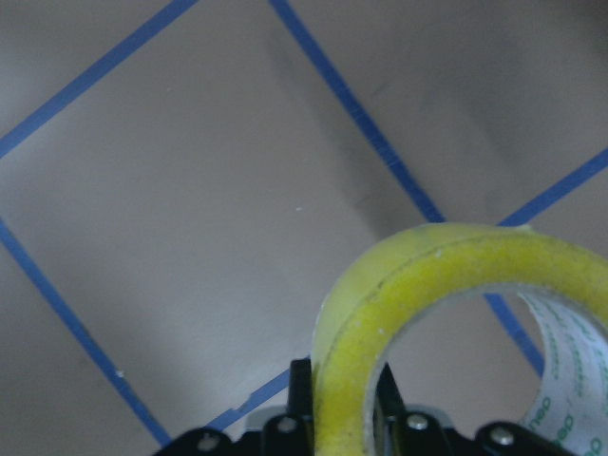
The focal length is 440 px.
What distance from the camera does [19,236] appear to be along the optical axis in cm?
29.9

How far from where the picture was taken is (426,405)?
0.985ft

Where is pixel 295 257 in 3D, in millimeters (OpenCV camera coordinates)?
(-9, 22, 294)

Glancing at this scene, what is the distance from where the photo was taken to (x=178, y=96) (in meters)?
0.29

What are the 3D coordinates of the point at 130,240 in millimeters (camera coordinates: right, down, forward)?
(-121, 11, 297)

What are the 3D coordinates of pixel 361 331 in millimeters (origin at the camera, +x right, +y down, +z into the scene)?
(15, 30, 125)

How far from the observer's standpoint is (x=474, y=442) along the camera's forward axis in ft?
0.36

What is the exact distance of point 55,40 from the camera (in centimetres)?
28.6

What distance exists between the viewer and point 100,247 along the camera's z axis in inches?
11.73

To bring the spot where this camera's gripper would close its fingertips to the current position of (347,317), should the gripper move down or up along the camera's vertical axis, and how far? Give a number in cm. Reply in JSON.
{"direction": "up", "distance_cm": 3.3}

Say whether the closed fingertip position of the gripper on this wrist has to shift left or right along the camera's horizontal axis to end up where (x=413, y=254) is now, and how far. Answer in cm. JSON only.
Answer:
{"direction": "right", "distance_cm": 1.9}

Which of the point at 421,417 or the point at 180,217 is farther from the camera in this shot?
the point at 180,217

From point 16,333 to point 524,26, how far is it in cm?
39.7

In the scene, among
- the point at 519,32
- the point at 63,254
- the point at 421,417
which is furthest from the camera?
the point at 63,254

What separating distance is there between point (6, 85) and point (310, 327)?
0.26 m

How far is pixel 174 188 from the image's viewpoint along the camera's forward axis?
0.958ft

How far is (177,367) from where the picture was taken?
30.4 cm

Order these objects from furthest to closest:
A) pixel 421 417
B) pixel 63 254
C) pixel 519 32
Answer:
pixel 63 254 > pixel 519 32 > pixel 421 417

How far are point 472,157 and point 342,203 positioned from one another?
0.09 meters

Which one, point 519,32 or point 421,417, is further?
point 519,32

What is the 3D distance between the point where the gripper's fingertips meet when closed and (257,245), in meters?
0.15

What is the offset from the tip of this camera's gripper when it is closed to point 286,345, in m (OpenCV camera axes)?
(-0.027, 0.022, 0.140)

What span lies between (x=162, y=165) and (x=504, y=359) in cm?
26.3

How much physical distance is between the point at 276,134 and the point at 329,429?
200mm

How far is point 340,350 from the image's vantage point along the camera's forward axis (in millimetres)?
126

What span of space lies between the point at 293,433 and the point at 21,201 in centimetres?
27.6

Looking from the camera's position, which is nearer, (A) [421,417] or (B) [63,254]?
(A) [421,417]
